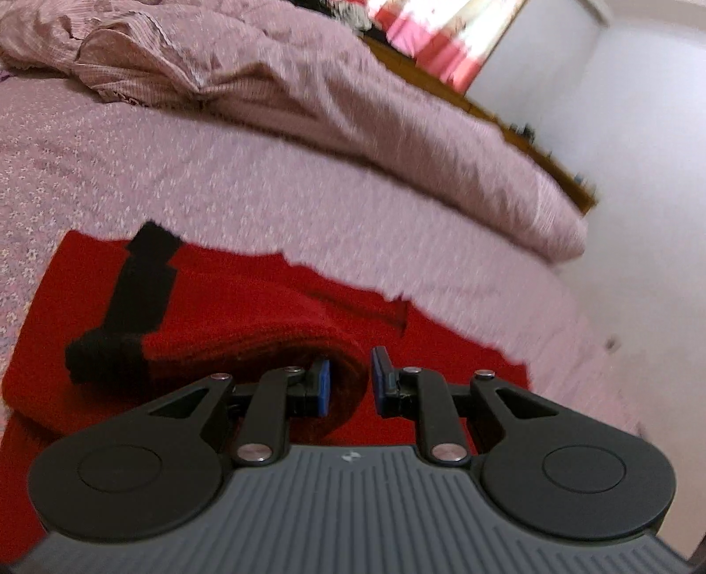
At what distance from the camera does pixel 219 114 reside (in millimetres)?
501

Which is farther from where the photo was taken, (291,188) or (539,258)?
(539,258)

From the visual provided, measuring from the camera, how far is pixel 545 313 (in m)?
0.553

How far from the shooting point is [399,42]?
2010 mm

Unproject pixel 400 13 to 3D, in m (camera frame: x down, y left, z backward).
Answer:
(-2.009, -0.365, -1.903)

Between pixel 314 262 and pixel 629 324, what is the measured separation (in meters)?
1.844

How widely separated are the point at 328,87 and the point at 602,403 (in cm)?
73.4

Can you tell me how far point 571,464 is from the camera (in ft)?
0.159

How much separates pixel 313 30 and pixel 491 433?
112.7 cm

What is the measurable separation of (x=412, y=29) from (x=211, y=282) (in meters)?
2.601

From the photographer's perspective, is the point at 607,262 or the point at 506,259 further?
the point at 607,262

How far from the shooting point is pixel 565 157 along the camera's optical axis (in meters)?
1.976

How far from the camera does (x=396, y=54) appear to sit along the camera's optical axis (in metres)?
1.870

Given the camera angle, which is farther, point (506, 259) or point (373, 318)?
point (506, 259)

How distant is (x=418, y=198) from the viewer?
0.639 m

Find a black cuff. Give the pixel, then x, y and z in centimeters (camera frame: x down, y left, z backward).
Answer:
(141, 287), at (0.6, 12.5, -16.6)

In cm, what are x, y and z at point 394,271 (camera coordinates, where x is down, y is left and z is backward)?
(-0.7, -5.2, -40.8)

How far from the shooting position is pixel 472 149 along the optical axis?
652 millimetres
